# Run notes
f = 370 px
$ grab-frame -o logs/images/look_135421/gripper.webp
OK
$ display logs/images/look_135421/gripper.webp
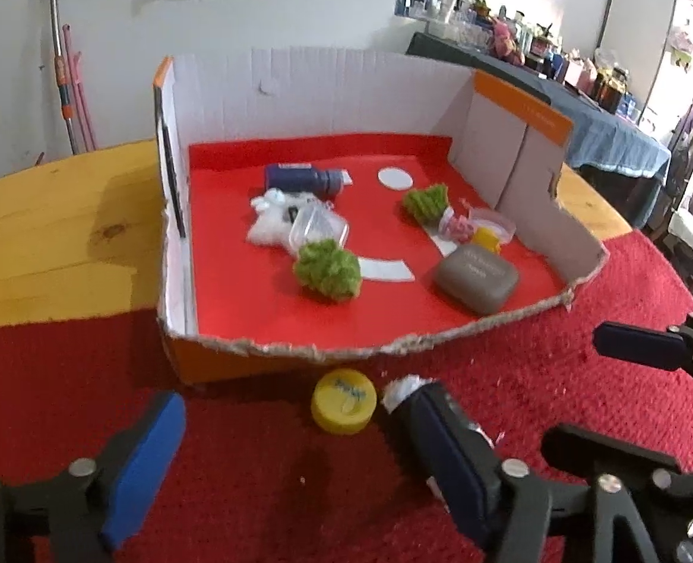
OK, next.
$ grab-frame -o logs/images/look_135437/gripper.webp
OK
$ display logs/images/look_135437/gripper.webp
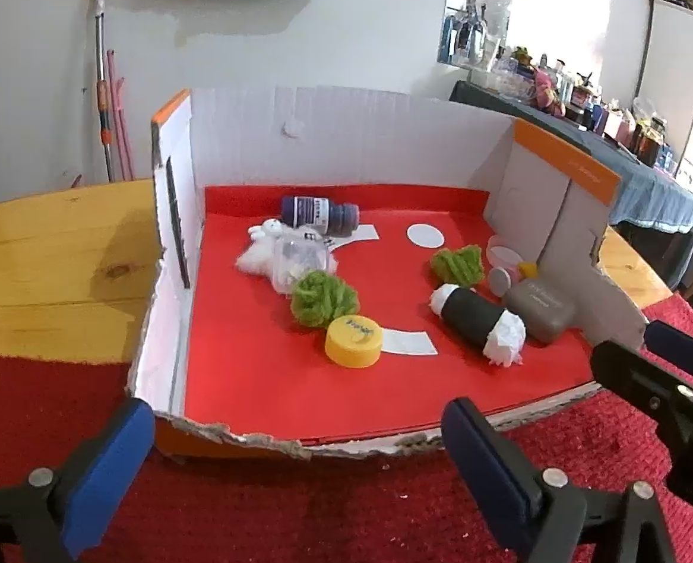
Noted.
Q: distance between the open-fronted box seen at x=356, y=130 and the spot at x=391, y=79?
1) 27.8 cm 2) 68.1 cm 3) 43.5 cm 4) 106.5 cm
4)
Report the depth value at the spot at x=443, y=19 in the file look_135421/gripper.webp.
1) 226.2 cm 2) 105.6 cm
2)
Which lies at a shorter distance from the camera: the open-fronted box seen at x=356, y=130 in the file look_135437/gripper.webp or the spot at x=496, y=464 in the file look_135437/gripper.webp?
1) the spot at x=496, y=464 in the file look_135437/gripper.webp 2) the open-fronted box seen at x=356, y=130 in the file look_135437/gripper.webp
1)
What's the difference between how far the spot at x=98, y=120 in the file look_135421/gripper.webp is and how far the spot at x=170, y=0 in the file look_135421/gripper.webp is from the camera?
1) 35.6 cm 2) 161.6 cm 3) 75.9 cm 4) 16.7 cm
4)
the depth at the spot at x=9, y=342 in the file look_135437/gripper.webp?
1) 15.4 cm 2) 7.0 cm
1)
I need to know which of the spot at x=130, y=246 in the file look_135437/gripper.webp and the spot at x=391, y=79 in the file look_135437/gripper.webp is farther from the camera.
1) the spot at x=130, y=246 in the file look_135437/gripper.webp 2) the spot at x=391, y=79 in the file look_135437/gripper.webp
2)
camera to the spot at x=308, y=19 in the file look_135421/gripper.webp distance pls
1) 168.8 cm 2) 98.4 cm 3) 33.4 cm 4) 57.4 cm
2)
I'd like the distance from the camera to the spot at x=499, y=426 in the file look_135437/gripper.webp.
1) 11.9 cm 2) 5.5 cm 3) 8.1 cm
1)
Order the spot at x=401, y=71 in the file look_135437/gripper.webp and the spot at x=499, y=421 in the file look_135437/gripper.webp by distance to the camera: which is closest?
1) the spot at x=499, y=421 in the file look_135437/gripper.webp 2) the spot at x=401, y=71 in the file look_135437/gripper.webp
1)
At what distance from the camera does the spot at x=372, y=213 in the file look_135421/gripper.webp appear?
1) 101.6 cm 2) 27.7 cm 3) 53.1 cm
2)
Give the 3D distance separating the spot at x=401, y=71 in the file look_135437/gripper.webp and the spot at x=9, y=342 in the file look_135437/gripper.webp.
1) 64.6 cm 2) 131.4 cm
2)
